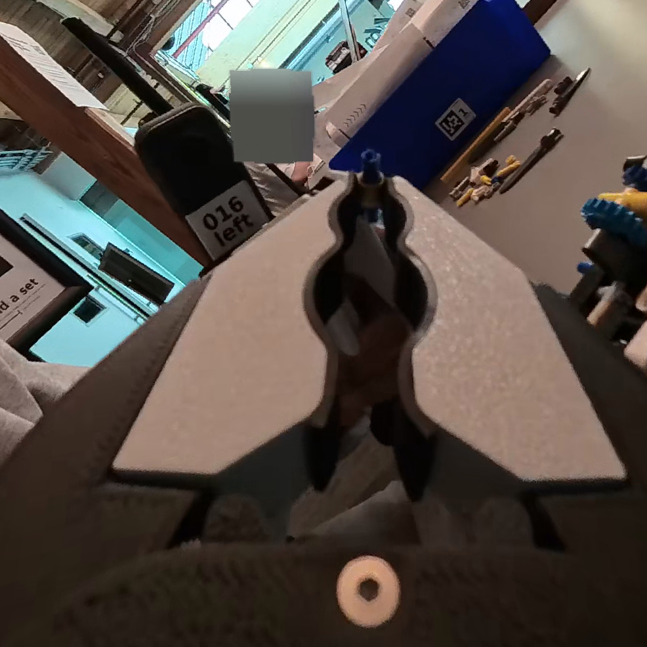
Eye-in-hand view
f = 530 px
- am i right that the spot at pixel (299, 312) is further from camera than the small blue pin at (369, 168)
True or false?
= False
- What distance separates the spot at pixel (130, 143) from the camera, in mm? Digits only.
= 1915
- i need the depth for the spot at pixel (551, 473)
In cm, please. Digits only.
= 6.6
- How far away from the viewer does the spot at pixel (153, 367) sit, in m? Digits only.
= 0.083
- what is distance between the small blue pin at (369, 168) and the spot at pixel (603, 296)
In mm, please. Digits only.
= 86
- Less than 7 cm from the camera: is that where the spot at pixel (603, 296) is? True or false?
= False
